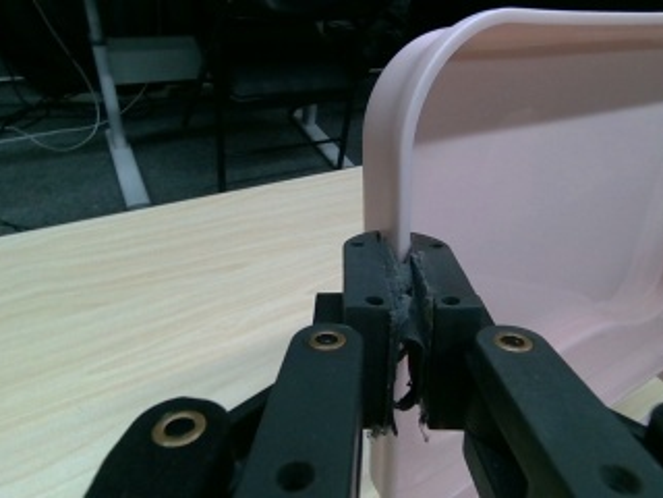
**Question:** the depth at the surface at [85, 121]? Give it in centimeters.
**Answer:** 181.1 cm

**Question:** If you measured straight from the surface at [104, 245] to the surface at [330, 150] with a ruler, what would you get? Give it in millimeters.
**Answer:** 1515 mm

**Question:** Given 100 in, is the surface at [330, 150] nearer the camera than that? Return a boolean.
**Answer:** True

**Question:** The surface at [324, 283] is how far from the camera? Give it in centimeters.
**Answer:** 41.7 cm

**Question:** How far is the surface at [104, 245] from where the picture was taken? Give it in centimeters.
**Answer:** 42.3 cm

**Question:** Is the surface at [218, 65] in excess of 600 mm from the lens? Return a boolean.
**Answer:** True

